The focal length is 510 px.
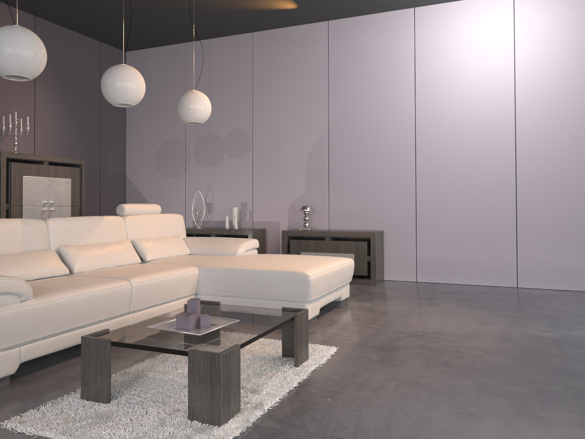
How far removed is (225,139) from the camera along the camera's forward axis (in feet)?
21.2

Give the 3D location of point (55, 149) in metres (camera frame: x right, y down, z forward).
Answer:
(-2.81, -0.53, 6.00)

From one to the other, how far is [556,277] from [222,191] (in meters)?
3.88

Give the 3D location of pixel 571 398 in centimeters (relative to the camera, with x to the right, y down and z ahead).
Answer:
(121, 89, 221)

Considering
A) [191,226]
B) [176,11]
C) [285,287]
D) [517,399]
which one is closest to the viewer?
[517,399]

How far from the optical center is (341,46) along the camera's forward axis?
5.87 m

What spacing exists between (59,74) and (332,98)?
3280 millimetres

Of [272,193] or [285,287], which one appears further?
[272,193]

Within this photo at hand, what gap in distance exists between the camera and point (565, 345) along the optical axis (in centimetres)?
302

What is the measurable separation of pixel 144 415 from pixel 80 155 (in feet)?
16.4

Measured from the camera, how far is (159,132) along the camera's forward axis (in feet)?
22.5

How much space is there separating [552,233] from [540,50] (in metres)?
1.82

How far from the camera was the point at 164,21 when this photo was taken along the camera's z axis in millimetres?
5943

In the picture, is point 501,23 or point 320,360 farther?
point 501,23

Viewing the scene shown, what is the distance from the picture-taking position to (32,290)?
2.64 m

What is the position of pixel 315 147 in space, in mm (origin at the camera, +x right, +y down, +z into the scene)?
(273, -552, 5976)

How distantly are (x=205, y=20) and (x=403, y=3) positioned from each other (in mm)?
2256

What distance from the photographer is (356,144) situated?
19.0ft

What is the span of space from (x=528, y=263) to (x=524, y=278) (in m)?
0.16

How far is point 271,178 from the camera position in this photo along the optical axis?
20.3 ft

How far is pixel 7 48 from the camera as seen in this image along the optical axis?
2695 mm

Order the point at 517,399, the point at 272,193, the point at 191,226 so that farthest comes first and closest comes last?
1. the point at 191,226
2. the point at 272,193
3. the point at 517,399

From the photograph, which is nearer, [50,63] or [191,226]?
[50,63]
